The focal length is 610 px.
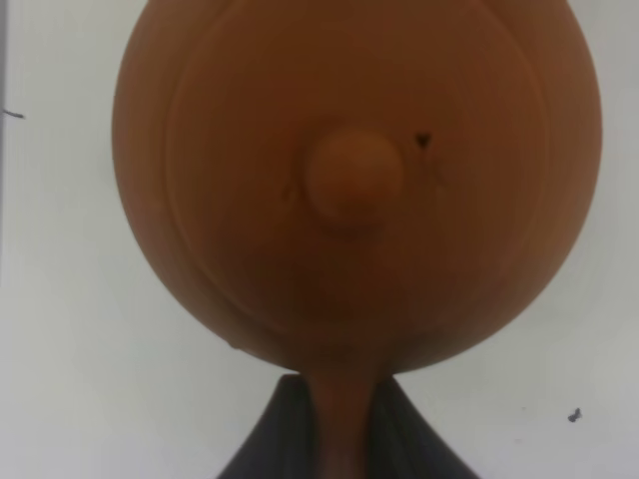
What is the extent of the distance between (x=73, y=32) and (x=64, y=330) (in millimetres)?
141

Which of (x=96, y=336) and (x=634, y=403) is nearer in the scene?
(x=634, y=403)

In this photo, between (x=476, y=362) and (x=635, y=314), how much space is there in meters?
0.058

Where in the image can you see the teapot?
(344, 180)

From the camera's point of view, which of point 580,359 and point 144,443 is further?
point 144,443

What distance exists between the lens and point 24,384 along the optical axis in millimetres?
320

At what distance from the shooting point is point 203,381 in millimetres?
274

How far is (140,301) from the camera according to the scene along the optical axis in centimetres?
27.8

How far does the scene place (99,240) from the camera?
27.9 cm

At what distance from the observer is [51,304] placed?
0.300 metres

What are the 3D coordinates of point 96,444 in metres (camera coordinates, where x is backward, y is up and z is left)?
(-0.309, -0.105, 0.112)

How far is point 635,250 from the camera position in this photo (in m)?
0.199

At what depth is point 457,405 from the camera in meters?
0.241

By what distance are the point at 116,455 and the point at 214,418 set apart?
2.59 inches

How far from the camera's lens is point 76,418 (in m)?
0.312

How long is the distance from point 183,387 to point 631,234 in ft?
0.643

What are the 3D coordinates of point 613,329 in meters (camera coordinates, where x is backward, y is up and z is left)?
(-0.209, -0.032, -0.100)
